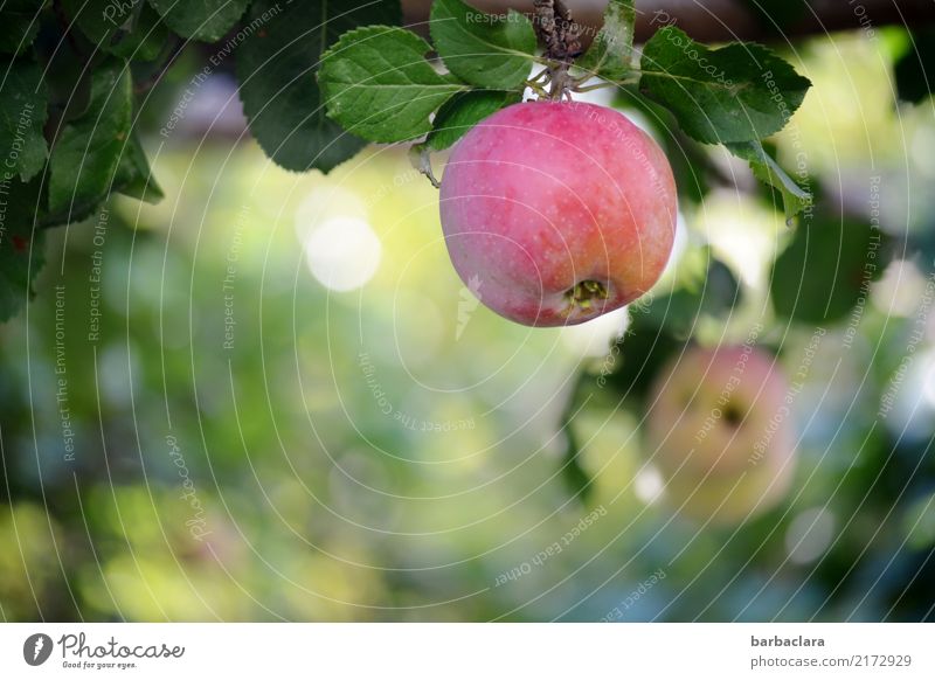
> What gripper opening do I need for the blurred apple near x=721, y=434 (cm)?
7.2
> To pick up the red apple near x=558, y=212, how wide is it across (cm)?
6.5
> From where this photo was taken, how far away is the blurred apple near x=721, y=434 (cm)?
73.8
